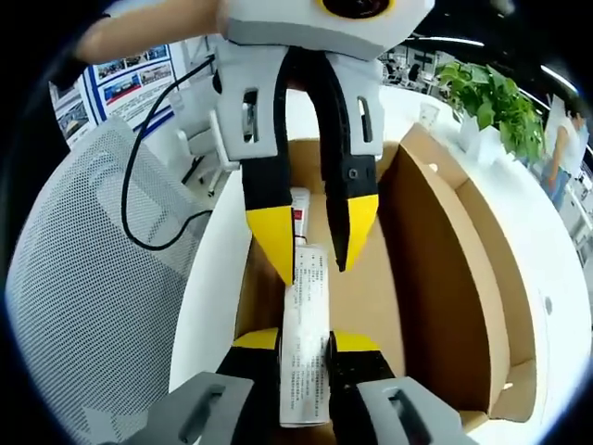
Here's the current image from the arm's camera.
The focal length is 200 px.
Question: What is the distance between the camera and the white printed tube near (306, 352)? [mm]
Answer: roughly 96mm

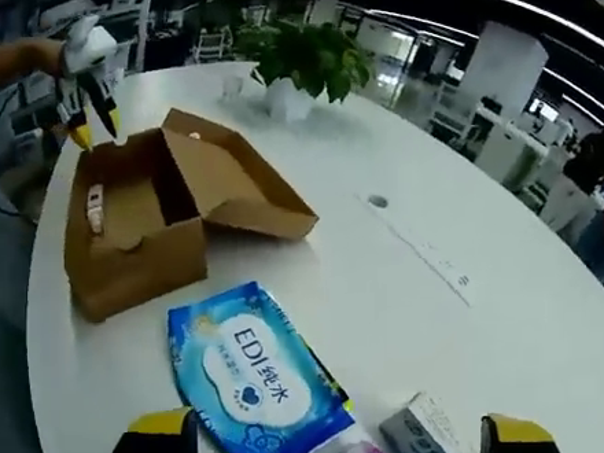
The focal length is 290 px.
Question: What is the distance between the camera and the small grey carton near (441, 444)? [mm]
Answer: roughly 158mm

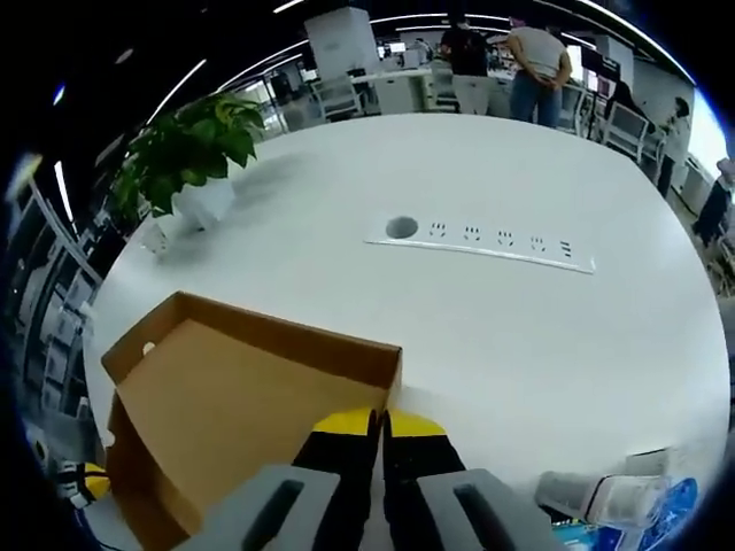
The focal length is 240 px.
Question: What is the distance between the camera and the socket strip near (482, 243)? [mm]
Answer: roughly 262mm

